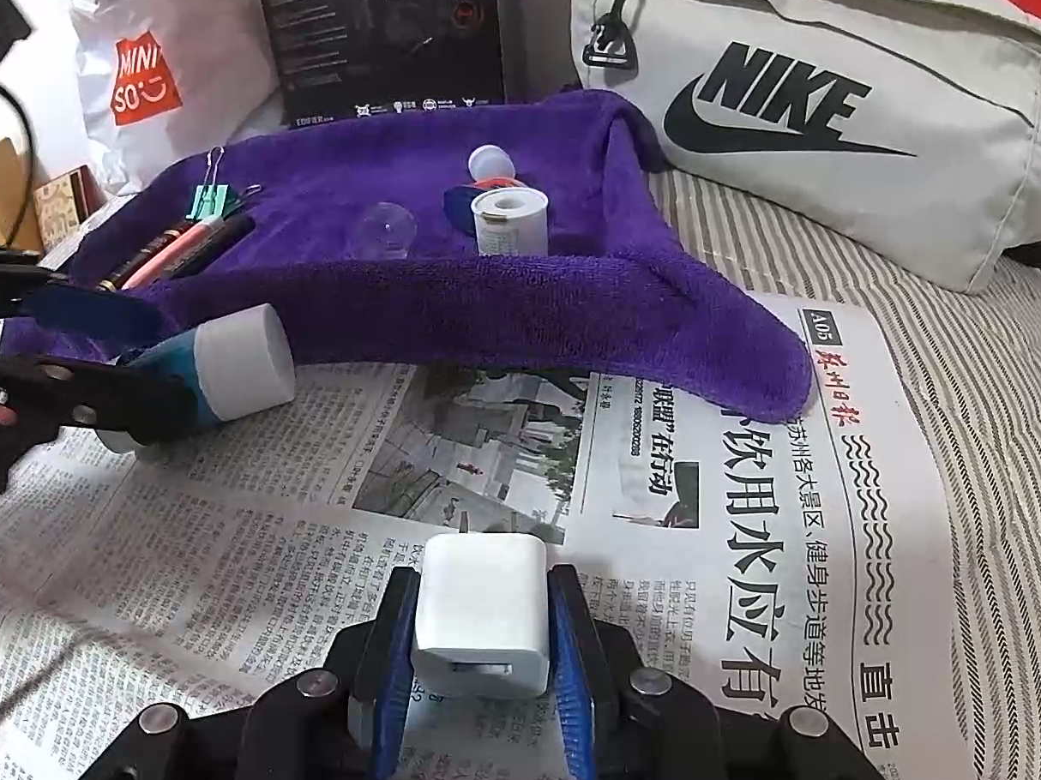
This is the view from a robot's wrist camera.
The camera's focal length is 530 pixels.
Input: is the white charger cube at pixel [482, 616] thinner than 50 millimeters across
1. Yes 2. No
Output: 1
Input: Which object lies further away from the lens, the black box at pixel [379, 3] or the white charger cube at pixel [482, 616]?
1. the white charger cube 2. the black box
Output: 2
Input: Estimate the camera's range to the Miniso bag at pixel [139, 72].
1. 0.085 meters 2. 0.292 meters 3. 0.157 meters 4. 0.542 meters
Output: 2
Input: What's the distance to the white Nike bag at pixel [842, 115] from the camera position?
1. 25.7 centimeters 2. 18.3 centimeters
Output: 2
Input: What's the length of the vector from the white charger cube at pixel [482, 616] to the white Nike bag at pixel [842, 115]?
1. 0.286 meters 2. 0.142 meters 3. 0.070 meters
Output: 1
